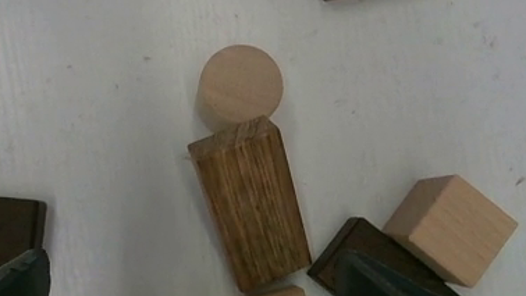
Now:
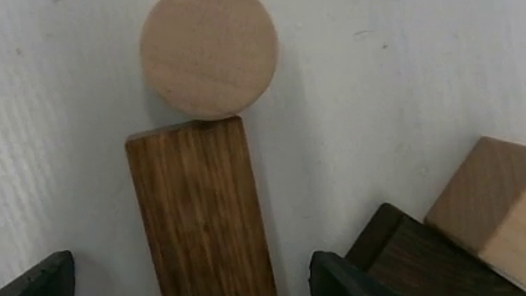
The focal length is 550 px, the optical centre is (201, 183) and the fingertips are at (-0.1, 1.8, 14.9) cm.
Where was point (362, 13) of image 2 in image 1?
[339, 89]
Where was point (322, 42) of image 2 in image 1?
[312, 104]
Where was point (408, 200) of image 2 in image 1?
[369, 217]
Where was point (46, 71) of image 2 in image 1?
[131, 102]
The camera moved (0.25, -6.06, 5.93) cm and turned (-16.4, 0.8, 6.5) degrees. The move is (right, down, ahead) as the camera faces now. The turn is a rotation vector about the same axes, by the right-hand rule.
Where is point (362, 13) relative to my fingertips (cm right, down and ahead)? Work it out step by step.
Same point in image 1: (339, 89)
Lens distortion: small
With the camera's turn undone = (339, 89) rotated by (16.4, -0.8, -6.5) degrees = (322, -102)
Disparity in y = -102 - 13 = -115 px
Pixels from centre = -102 - 183 = -285 px
Depth = (focal length × move down - pixels from centre × move ahead) / disparity = (550 × (-6.06) - (-285) × 5.93) / (-115) = (-3333 - (-1690.05)) / (-115) = -1642.95 / (-115) = 14.3 cm
Right of the camera = (x - centre x) × depth / focal length = (362 - 201) × 14.3 / 550 = 4.2 cm
Down from the camera = (y - centre y) × depth / focal length = (13 - 183) × 14.3 / 550 = -4.4 cm
From the fingertips = (right, down, depth) - fingertips = (4.2, -4.4, 14.3) - (-0.1, 1.8, 14.9) = (4.3, -6.2, -0.6) cm
Between the fingers? no
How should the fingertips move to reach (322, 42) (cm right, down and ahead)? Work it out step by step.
Same point in image 1: (312, 104)
Lens distortion: small
With the camera's turn undone = (312, 104) rotated by (16.4, -0.8, -6.5) degrees = (294, -81)
Disparity in y = -81 - 42 = -123 px
Pixels from centre = -81 - 183 = -264 px
Depth = (focal length × move down - pixels from centre × move ahead) / disparity = (550 × (-6.06) - (-264) × 5.93) / (-123) = (-3333 - (-1565.52)) / (-123) = -1767.48 / (-123) = 14.4 cm
Right of the camera = (x - centre x) × depth / focal length = (322 - 201) × 14.4 / 550 = 3.2 cm
Down from the camera = (y - centre y) × depth / focal length = (42 - 183) × 14.4 / 550 = -3.7 cm
From the fingertips = (right, down, depth) - fingertips = (3.2, -3.7, 14.4) - (-0.1, 1.8, 14.9) = (3.3, -5.5, -0.5) cm
Between the fingers? no
